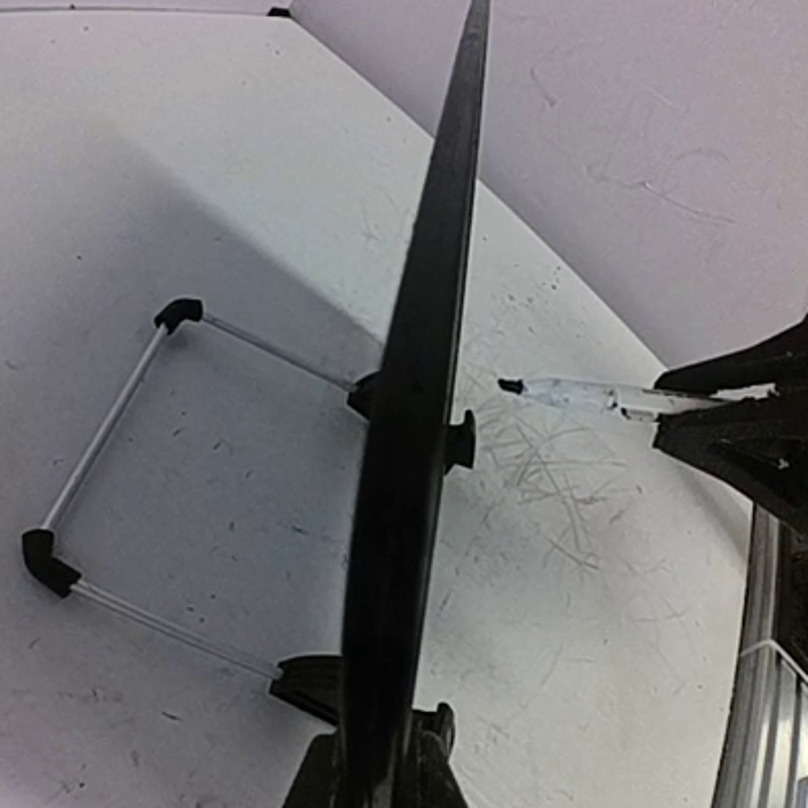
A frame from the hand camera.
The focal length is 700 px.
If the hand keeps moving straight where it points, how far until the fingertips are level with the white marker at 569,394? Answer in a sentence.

For the fingertips to be even with the white marker at 569,394, the arm must advance 12.0 centimeters.

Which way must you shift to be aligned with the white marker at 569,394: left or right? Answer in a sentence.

For alignment with the white marker at 569,394, the direction of travel is right.

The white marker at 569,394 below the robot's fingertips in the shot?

No.

